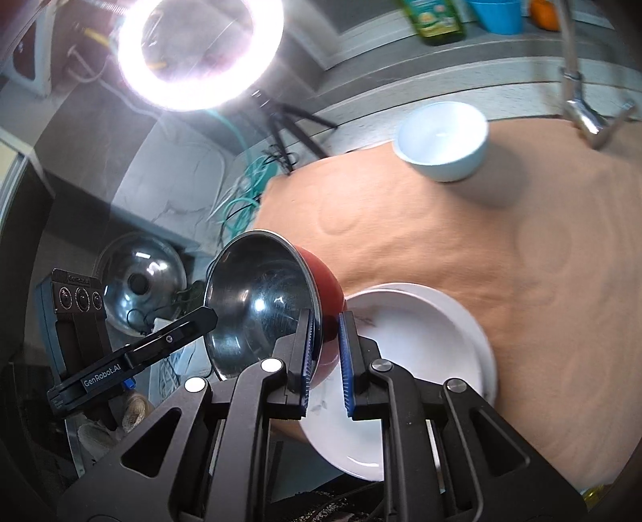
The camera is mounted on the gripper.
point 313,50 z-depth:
0.413 metres
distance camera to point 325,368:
0.118 metres
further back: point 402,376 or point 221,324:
Point 221,324
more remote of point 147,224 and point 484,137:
Point 147,224
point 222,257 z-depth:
0.164 metres
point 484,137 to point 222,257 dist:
0.251 metres
